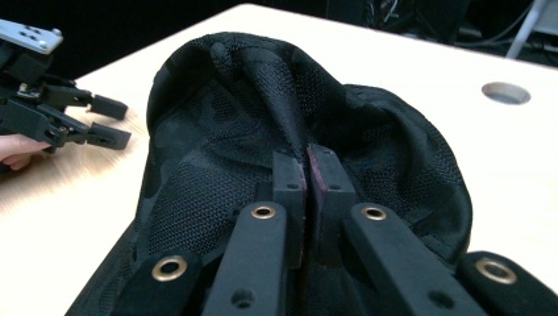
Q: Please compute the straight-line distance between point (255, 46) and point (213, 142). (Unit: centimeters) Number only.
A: 4.2
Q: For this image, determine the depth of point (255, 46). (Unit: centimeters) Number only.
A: 11.5
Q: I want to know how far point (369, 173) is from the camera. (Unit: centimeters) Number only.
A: 13.1
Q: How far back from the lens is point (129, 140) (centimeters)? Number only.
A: 35.2
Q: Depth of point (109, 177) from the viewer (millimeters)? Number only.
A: 312
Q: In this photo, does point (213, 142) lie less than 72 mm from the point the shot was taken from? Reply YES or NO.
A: NO
